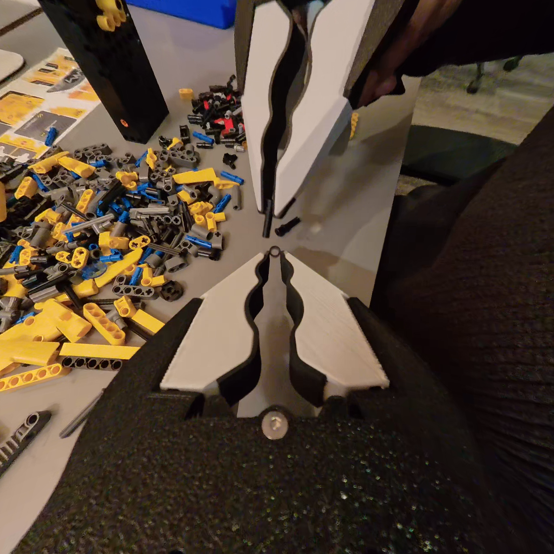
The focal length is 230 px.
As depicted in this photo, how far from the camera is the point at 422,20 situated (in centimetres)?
12.3

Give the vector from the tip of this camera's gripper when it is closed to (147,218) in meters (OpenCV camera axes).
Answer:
(-0.107, -0.034, 0.039)

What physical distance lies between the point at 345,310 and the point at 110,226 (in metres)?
0.198

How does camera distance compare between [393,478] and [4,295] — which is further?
[4,295]

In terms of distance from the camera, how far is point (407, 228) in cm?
21.2

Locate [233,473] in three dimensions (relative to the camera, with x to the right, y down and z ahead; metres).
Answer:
(-0.008, 0.038, 0.045)

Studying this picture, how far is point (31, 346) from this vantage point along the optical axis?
14.8cm

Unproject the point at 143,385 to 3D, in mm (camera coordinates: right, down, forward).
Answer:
(-37, 30, 64)

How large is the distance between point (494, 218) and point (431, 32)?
0.408ft

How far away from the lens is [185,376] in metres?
0.066

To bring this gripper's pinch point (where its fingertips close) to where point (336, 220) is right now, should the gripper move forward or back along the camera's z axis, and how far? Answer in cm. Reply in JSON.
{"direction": "forward", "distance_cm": 5.0}

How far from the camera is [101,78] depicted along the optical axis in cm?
19.1

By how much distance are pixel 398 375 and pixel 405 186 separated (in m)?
0.343

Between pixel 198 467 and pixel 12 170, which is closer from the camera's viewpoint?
pixel 198 467

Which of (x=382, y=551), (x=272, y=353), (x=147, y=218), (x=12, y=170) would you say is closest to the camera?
(x=382, y=551)

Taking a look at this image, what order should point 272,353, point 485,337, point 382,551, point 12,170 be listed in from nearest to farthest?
point 382,551
point 485,337
point 272,353
point 12,170

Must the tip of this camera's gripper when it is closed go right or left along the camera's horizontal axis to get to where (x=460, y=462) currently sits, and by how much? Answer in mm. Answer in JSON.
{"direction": "right", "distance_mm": 39}

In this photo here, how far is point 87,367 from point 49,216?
0.131m

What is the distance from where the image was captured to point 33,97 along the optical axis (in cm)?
27.6

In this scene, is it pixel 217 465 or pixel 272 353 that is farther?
pixel 272 353

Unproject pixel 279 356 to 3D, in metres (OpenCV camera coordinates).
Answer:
(0.001, 0.054, 0.157)

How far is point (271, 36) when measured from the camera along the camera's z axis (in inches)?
4.67

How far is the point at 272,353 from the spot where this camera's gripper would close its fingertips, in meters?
0.067

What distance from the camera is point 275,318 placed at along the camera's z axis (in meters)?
0.168

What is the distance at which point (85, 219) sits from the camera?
190 mm

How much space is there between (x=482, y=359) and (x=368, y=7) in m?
0.157

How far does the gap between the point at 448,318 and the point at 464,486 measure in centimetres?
9.9
